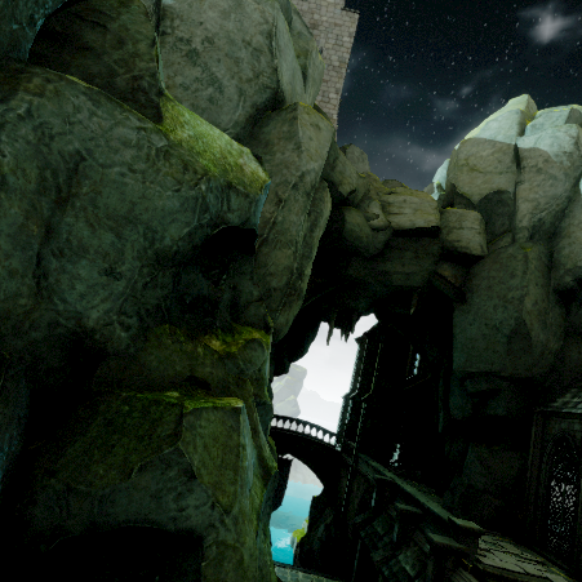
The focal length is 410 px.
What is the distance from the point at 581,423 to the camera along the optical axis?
15922 mm

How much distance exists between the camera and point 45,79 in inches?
167

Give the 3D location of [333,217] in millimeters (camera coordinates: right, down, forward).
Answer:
(1919, -3279, 18872)

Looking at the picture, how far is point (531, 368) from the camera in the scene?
60.5 ft

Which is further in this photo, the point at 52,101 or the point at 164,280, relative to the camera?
the point at 164,280

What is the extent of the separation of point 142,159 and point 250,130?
229 inches

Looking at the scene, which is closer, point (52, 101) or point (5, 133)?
point (5, 133)

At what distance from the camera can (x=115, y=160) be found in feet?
15.1

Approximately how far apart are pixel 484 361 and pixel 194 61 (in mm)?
17335

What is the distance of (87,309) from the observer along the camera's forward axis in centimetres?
457

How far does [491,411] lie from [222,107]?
703 inches

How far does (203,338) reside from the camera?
20.4 feet

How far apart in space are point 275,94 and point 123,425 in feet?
29.4

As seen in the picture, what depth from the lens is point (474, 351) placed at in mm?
19966

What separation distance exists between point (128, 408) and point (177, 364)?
107 cm

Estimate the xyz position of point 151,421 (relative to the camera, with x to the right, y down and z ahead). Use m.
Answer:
(-1.35, 1.27, 3.93)

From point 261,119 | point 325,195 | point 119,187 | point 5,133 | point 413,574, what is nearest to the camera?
point 5,133

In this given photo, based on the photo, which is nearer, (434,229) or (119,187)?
(119,187)

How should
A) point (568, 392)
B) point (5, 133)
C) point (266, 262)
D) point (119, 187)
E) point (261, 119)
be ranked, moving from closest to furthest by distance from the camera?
1. point (5, 133)
2. point (119, 187)
3. point (266, 262)
4. point (261, 119)
5. point (568, 392)

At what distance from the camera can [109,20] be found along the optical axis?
5927 mm

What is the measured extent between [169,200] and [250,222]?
154 cm

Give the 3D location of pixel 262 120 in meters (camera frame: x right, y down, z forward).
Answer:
(-0.69, -4.11, 10.24)

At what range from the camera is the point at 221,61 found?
9.77 meters
